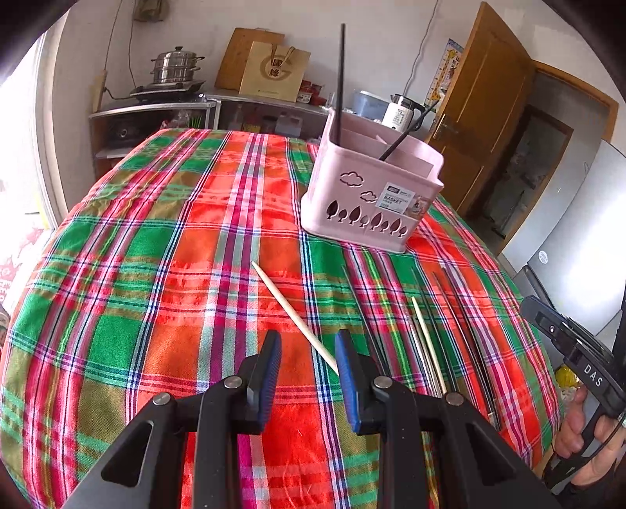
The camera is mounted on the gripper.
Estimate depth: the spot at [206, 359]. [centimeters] 15.1
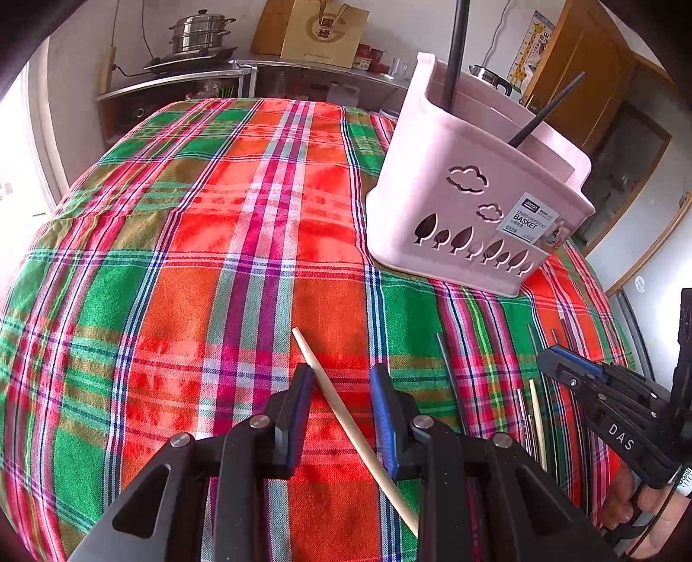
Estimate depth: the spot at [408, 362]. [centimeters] 14.1
